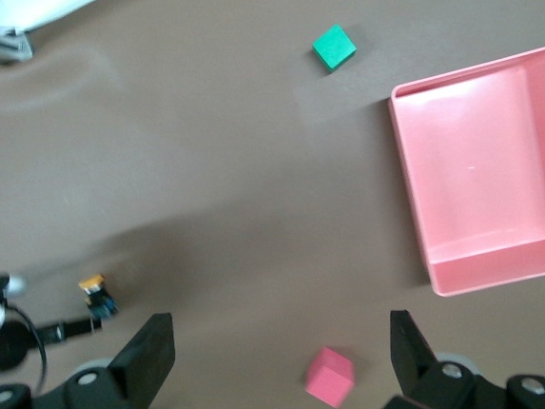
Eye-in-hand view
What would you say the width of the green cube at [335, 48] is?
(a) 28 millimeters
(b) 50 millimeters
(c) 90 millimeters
(b)
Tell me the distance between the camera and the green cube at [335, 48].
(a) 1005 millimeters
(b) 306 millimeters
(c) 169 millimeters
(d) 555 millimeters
(d)
